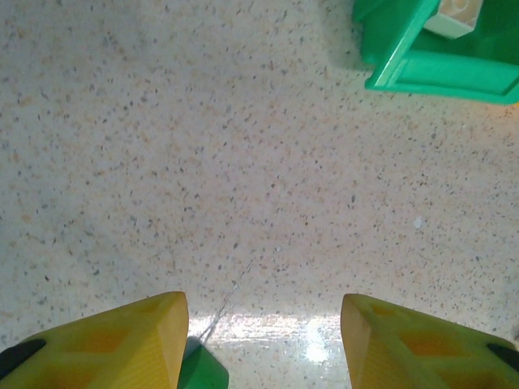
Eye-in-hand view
If a box is put right beside the cream brick at x=456, y=17 on its right-hand side in the picture, is it horizontally closer to the green scrap at x=200, y=371 than the cream brick at x=456, y=17 is? No.
If this photo were printed on thin paper and viewed through the back against a light, would the cream brick at x=456, y=17 appear to the right or left of the green scrap at x=200, y=371? Left.
